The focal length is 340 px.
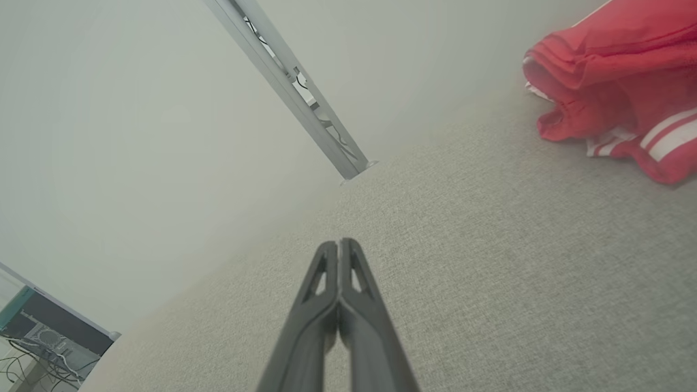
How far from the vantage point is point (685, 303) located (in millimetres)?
143

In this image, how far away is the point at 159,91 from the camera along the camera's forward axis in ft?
2.28

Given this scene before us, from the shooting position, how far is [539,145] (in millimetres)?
276

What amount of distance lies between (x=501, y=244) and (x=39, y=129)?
3.096 ft

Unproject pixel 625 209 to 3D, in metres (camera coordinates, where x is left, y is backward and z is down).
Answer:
(-0.156, -0.191, 0.008)

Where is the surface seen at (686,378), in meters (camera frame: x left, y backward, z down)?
(-0.133, -0.125, 0.071)

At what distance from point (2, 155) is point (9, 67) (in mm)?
218

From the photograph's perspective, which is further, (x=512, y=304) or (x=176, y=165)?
(x=176, y=165)

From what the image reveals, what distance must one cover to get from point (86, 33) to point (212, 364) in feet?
2.26

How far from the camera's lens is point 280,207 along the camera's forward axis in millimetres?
832

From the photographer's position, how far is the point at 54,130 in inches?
28.27

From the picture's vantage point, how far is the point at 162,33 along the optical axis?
0.65 meters

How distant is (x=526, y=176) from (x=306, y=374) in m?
0.24

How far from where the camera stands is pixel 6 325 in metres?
1.13

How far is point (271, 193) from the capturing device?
2.667ft

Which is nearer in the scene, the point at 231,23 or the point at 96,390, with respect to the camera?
the point at 96,390

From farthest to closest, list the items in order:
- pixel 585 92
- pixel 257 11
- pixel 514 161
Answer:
pixel 257 11, pixel 514 161, pixel 585 92

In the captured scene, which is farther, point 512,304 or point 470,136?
point 470,136

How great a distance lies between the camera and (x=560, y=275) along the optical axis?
0.601 feet

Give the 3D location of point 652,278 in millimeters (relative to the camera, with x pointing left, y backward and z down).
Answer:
(-144, -158, 39)

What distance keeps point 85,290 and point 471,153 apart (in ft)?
3.69

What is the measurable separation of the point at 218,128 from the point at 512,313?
70.2 centimetres

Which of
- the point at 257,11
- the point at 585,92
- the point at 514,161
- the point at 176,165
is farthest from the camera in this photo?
the point at 176,165
